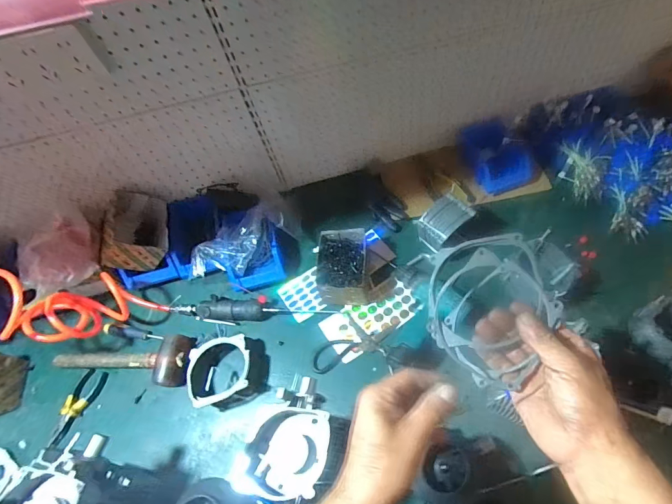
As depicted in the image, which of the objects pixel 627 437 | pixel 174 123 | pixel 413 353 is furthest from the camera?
pixel 174 123

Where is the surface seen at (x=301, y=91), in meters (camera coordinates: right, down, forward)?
(-0.066, -0.330, 0.788)

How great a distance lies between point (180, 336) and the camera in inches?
32.05

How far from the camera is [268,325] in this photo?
83.1 cm

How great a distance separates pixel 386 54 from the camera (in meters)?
0.751

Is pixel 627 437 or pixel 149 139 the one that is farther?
pixel 149 139

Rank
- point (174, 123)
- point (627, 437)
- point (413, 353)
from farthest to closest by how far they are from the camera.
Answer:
point (174, 123) → point (413, 353) → point (627, 437)

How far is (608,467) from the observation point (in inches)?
10.59

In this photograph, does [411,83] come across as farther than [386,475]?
Yes

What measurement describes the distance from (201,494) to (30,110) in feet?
2.299

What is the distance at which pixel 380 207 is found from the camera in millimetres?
934

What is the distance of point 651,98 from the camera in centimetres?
84.7

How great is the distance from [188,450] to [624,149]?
1139 millimetres

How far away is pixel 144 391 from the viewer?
2.672 feet

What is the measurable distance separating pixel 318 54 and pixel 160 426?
0.794 metres

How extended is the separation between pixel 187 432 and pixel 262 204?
47.3cm

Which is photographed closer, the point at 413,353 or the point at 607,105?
the point at 413,353

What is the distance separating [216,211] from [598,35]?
967 millimetres

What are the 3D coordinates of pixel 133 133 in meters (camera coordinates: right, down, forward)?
(-0.397, -0.236, 0.802)

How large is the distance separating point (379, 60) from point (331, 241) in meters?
0.383

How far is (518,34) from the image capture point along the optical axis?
76.9cm

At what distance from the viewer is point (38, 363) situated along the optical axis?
877 mm

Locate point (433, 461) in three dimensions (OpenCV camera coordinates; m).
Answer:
(0.148, 0.316, 0.556)
